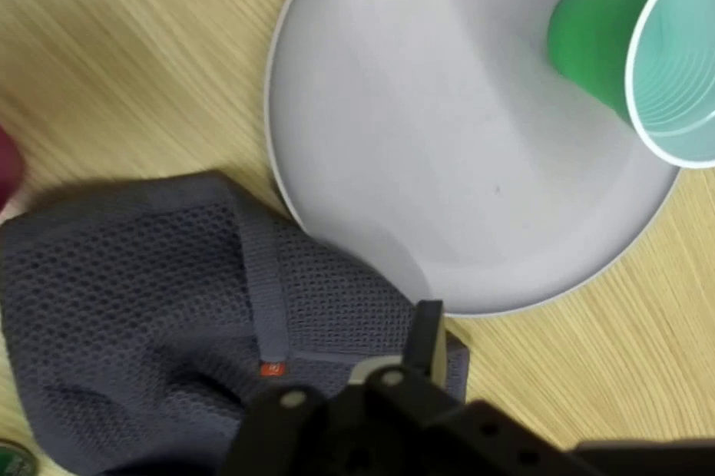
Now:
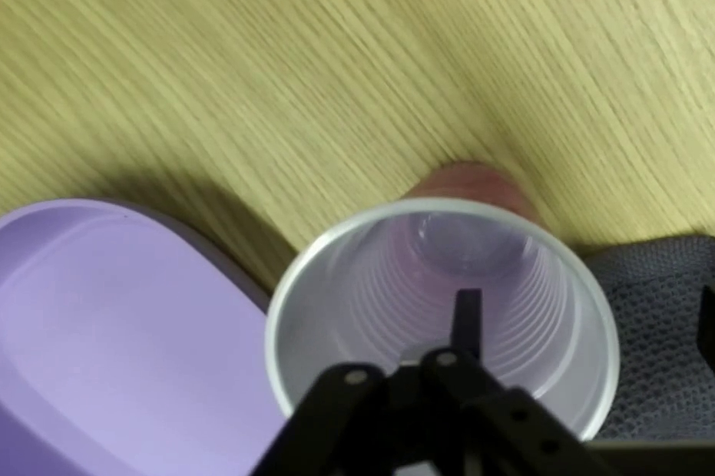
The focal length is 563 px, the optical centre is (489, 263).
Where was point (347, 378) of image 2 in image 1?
on the gripper
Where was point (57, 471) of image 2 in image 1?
out of view
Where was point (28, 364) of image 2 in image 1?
out of view
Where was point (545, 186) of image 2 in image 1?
[56, 132]
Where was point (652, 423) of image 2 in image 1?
[170, 329]
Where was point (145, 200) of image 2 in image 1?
out of view
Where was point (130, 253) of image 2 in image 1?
out of view
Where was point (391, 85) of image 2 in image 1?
out of view
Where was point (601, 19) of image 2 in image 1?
out of view
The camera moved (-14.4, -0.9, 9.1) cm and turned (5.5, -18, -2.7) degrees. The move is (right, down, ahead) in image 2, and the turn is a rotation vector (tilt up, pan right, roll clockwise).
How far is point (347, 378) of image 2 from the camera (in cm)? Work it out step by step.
Same point in image 1: it moves with the camera, so can't triangulate
Depth ≈ 11.3 cm
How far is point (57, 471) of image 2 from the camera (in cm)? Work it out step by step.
Same point in image 1: out of view, so can't triangulate
Depth ≈ 30.7 cm
